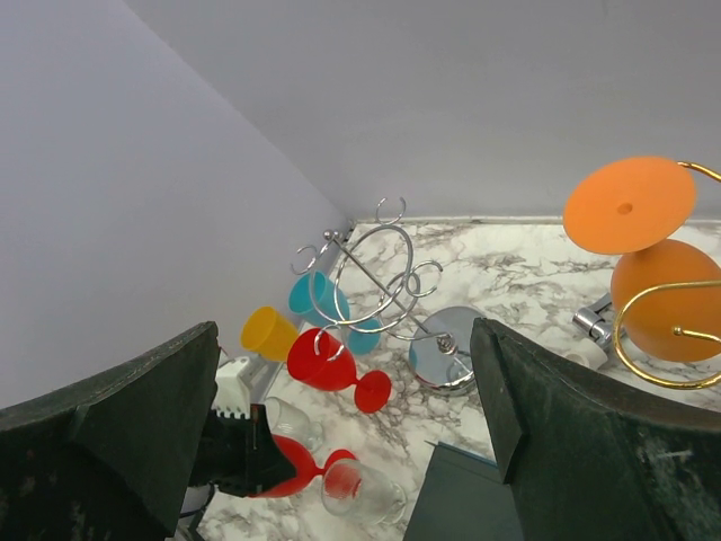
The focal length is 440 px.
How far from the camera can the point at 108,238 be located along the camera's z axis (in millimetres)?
728

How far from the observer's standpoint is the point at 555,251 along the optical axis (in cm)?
68.9

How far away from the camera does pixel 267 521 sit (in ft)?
2.402

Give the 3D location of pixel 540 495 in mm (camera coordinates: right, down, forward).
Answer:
(39, 49, 97)

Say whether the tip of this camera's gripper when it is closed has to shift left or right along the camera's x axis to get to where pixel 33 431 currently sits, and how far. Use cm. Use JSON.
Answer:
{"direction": "left", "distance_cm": 4.5}

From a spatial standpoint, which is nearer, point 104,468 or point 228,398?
point 104,468

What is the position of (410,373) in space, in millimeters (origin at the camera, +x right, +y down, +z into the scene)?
(76, 164, 726)

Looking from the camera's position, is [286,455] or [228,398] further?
[286,455]

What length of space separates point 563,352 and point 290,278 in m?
0.593

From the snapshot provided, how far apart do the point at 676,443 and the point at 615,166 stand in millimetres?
292

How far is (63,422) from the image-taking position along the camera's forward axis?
0.074 meters

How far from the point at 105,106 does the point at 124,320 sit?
35.5cm

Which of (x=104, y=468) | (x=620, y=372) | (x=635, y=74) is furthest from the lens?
(x=620, y=372)

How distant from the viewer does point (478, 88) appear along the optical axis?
0.583 metres

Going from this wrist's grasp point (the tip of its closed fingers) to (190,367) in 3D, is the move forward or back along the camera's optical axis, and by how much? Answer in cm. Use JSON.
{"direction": "back", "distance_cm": 2.4}

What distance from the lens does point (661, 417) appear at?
66mm

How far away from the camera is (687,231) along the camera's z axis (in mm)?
586

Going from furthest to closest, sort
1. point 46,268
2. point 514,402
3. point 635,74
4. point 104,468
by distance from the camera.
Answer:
point 46,268
point 635,74
point 514,402
point 104,468

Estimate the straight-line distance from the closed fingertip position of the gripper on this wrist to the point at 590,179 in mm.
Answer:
240

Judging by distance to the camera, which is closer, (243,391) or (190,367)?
(190,367)

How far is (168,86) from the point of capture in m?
0.774

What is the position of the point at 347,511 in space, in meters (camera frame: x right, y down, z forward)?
(-0.021, 0.301, 0.556)

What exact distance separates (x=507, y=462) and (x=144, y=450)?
0.092 metres

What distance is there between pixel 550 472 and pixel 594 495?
19mm

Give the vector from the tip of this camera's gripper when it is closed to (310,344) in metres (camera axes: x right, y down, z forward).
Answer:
(-0.074, 0.085, 0.508)

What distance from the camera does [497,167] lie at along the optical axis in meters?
0.701

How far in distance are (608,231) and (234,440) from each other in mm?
426
